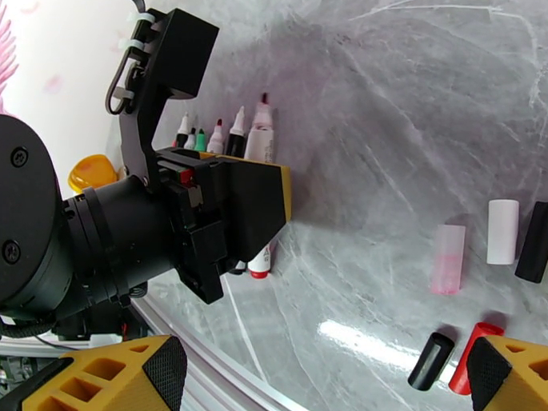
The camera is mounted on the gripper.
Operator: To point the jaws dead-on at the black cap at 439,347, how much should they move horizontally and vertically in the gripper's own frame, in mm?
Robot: Right 57 millimeters and down 58 millimeters
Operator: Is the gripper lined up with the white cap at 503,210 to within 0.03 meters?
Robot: No
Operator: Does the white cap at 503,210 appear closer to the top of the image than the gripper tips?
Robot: Yes
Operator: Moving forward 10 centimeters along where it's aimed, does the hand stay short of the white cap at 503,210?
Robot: No
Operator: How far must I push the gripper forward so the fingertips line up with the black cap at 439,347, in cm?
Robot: About 4.4 centimeters
